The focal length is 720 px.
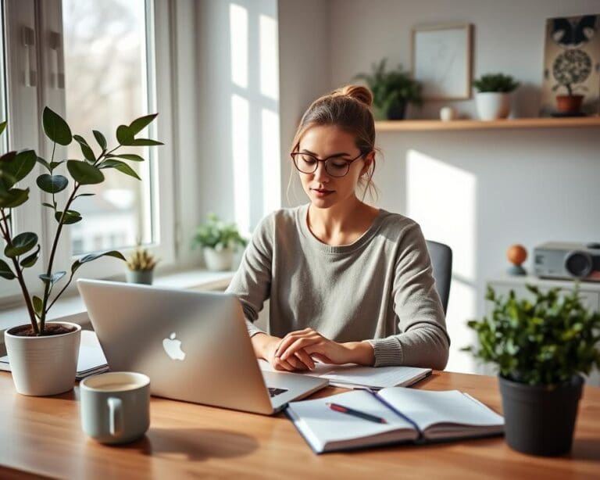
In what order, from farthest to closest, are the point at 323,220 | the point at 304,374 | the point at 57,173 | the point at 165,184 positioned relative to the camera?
the point at 165,184, the point at 57,173, the point at 323,220, the point at 304,374

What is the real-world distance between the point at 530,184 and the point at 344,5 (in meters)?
1.18

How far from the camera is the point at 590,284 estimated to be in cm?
273

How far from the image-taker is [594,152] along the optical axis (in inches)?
119

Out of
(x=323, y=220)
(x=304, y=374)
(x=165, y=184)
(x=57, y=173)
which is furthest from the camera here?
(x=165, y=184)

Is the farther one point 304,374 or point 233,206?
point 233,206

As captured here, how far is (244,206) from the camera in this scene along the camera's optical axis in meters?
3.04

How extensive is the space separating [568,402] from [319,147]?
908 millimetres

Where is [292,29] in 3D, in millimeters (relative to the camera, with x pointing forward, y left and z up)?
(3037, 31, 884)

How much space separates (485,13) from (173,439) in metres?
2.59

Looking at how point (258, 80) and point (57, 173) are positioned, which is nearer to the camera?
point (57, 173)

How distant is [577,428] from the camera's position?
43.8 inches

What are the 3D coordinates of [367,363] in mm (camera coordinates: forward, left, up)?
(1456, -136, -248)

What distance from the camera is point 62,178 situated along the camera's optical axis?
4.45 ft

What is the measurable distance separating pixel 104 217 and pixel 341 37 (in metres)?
1.37

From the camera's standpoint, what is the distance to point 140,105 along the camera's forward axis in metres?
2.83

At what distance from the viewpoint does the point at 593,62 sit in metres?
2.96

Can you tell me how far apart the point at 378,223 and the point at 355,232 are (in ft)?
0.21

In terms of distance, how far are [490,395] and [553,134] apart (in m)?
2.06

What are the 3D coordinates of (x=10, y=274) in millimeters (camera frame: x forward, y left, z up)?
(1332, 533, -63)

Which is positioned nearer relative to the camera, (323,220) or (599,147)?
(323,220)

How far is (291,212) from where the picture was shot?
193 centimetres

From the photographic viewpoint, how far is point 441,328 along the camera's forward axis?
5.26ft
